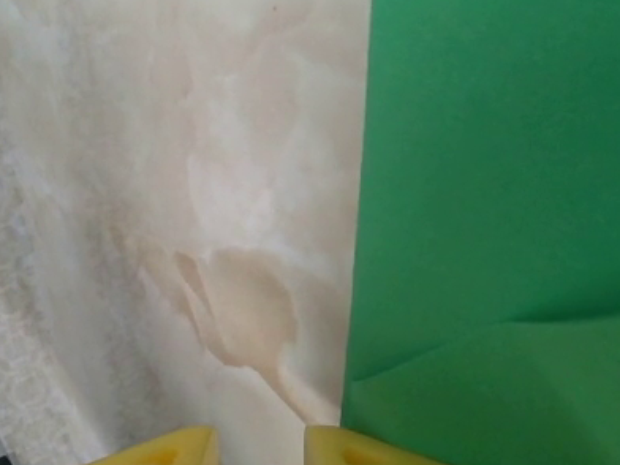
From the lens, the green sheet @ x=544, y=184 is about 6 cm away.
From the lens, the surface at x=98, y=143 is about 14 cm away.
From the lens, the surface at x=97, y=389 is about 20 cm away.
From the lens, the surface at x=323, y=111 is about 8 cm away.
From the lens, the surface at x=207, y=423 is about 14 cm away.
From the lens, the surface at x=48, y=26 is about 15 cm away.
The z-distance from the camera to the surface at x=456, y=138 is 6 cm.
